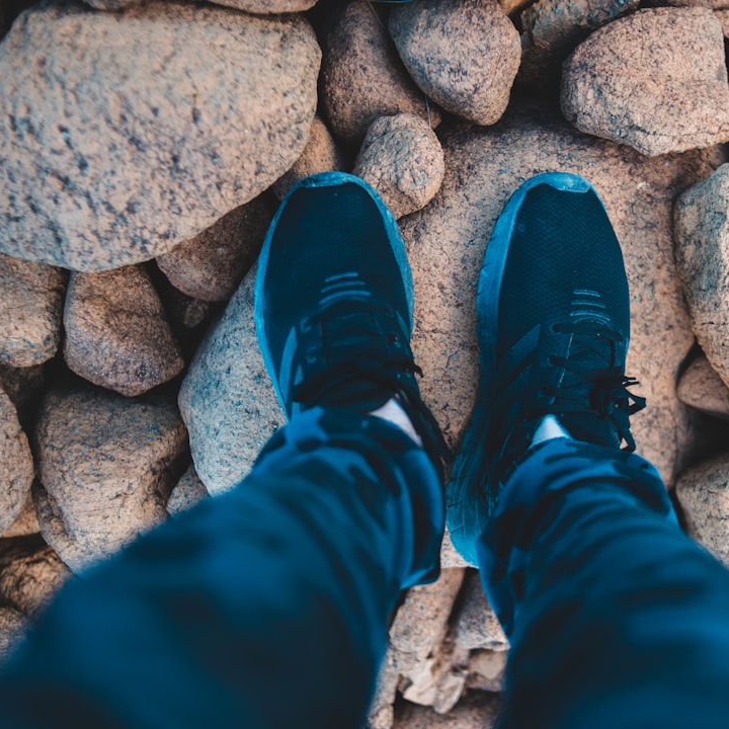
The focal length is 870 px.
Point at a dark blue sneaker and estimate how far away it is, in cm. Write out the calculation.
Location: (542, 340)
Opposite edges: (473, 563), (581, 179)
Size in the image = √((581 − 473)² + (563 − 179)²) = 399 px
Real size ≈ 29.2 cm
Depth = focal length × real size / size in the image = 870 × 29.2 / 399 = 63.7 cm
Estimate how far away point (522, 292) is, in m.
0.645
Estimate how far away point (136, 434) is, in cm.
66.0
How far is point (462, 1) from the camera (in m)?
0.583
